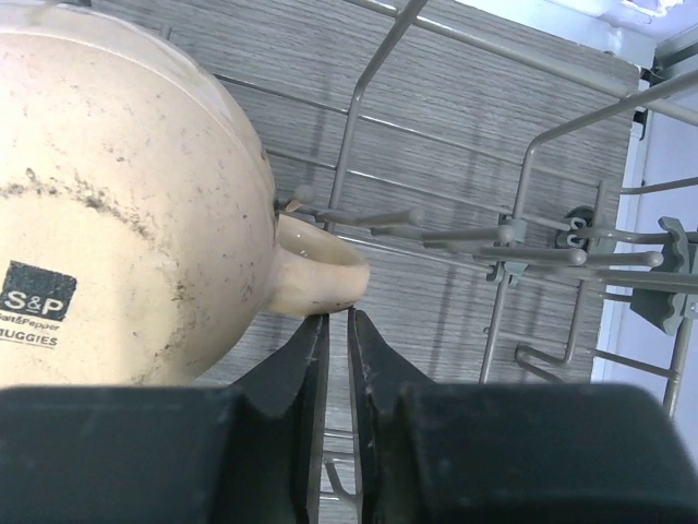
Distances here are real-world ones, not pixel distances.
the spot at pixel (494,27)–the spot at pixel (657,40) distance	13 cm
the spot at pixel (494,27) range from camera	25 cm
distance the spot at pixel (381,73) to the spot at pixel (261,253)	16 cm
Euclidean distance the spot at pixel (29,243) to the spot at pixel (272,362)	5 cm
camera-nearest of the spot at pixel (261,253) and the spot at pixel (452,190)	The spot at pixel (261,253)
